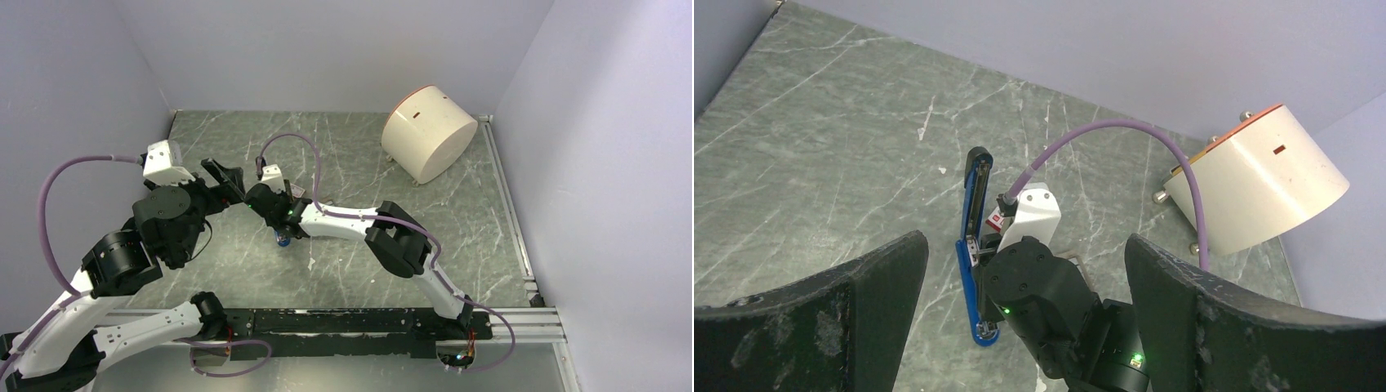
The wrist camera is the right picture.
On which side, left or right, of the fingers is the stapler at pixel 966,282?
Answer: left
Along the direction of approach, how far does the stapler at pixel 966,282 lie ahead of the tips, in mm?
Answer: 136
